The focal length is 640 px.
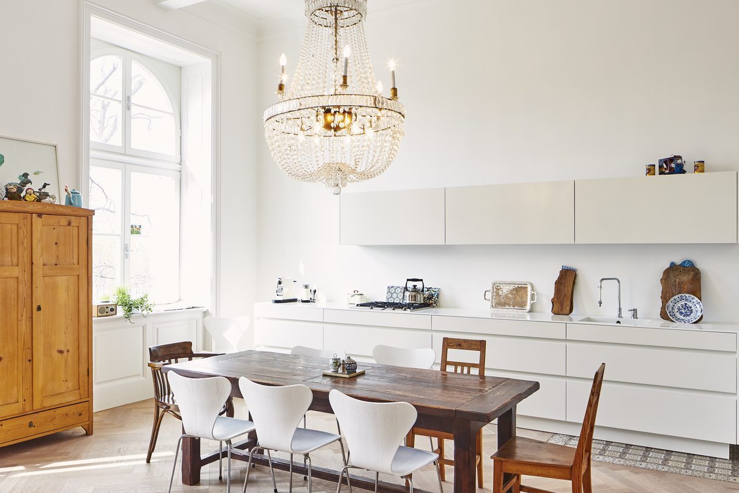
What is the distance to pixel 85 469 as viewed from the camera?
12.9ft

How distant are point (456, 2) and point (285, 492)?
4398 millimetres

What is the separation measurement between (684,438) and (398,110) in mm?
3033

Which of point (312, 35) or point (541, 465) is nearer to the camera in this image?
point (541, 465)

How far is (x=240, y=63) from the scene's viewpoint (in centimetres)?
672

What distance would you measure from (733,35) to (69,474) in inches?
215

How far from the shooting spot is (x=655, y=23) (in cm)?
504

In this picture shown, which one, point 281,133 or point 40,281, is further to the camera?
point 40,281

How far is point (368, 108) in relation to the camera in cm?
336

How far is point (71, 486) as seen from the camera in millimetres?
3638

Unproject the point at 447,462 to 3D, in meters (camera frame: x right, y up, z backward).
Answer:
(0.44, -1.23, -3.63)

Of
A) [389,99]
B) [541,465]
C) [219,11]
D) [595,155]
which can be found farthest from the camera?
[219,11]

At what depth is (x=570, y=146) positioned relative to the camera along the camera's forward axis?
5.35 m

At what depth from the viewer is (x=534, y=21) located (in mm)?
5480

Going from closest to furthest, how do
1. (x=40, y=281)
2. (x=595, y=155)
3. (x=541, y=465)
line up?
(x=541, y=465) → (x=40, y=281) → (x=595, y=155)

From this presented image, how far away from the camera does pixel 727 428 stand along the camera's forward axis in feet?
14.0

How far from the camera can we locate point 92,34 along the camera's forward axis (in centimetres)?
556

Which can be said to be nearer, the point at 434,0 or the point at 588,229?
the point at 588,229

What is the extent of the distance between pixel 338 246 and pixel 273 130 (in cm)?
293

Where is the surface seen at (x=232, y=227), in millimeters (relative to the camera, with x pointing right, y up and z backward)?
(-1433, 194, -6581)

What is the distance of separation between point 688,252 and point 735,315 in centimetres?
55

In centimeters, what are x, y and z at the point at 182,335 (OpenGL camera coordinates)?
(-184, -88, -615)

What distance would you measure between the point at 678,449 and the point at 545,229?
1822 millimetres
